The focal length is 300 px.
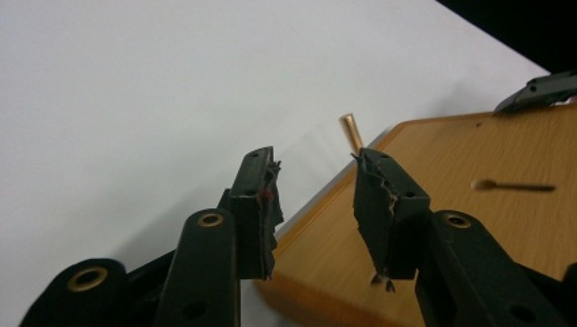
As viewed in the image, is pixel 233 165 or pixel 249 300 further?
pixel 233 165

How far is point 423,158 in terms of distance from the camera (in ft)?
0.59

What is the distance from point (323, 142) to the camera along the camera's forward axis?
0.22 m

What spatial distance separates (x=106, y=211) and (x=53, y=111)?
7.4 cm

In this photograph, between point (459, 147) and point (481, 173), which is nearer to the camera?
point (481, 173)

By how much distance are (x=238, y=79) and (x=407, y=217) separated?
185 millimetres

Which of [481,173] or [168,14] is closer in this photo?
[481,173]

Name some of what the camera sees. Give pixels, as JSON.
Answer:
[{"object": "peg", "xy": [351, 130]}]

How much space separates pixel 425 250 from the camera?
0.241 ft

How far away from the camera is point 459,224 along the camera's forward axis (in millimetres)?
70

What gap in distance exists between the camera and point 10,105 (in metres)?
0.17

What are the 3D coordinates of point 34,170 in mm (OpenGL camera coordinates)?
(-129, -4, -149)

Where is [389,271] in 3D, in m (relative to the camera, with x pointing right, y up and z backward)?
(0.027, -0.029, -0.078)

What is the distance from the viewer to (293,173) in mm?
193

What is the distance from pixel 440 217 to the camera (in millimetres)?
72

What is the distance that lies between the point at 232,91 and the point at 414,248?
17.6 centimetres

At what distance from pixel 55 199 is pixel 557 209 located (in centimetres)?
21.2

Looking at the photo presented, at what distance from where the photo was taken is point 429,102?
0.930 ft
